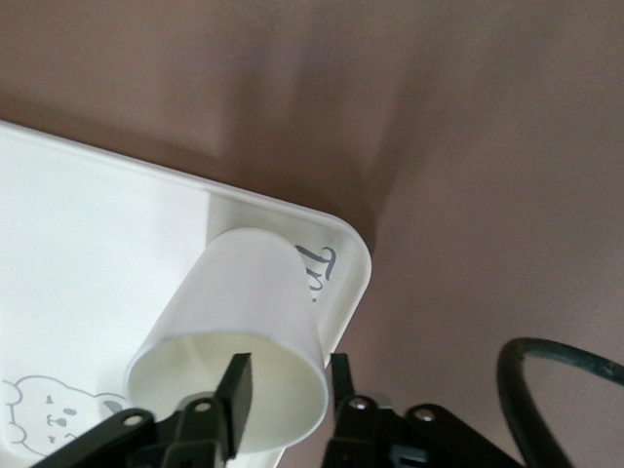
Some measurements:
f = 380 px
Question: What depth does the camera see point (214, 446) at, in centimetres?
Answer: About 9.1 cm.

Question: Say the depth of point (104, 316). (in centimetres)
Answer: About 23.0 cm.

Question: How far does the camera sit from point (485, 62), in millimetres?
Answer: About 160 mm.

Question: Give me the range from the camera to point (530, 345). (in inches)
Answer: About 9.2 in.

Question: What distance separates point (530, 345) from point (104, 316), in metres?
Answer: About 0.265 m.

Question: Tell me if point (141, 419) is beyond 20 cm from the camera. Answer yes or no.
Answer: No.

